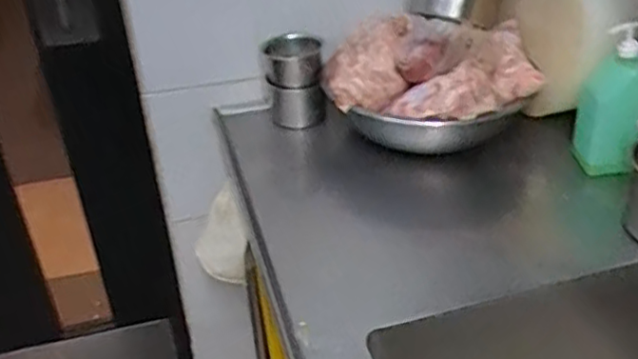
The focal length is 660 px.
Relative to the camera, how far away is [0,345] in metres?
1.561

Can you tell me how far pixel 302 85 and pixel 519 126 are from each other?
39.1cm

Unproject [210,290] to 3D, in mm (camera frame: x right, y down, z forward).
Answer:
(-260, 266, 1570)

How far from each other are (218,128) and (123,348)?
26.71 inches

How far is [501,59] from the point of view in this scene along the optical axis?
1.047 m

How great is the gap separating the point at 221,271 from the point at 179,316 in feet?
1.366

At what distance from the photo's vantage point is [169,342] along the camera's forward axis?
5.405 ft

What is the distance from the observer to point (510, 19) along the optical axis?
3.877 feet

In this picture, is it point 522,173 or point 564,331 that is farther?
point 522,173

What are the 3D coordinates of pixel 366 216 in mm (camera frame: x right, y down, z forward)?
(80, 62, 1102)

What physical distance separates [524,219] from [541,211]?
2.9 centimetres

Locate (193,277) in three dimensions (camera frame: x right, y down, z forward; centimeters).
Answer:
(-29.3, 22.8, 152.8)

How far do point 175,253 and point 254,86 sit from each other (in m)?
0.433

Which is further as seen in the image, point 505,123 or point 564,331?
point 505,123

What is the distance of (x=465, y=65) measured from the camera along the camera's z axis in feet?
3.356

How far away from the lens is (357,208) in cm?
111.4

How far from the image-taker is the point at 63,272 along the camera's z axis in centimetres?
243.9

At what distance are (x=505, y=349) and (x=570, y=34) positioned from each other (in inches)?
19.90

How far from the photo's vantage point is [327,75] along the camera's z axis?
3.687ft

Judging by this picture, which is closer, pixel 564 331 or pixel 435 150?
pixel 564 331

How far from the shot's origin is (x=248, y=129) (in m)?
1.255
